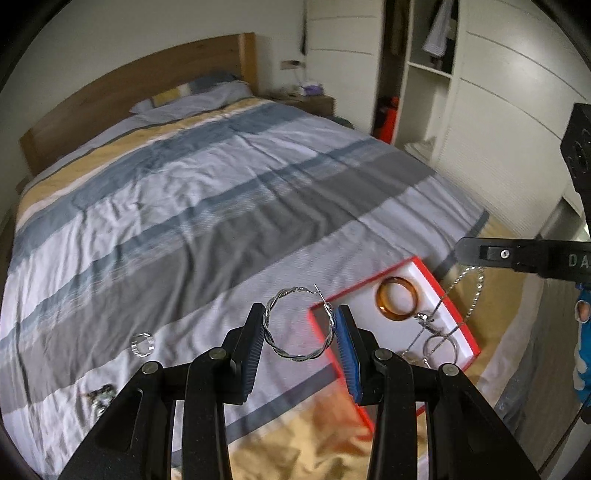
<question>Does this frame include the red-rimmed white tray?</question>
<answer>yes</answer>
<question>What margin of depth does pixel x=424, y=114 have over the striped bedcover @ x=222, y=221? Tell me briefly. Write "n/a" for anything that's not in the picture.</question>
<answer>Roughly 889 millimeters farther from the camera.</answer>
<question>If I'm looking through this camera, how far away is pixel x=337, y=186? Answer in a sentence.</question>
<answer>It's roughly 527 millimeters from the lens.</answer>
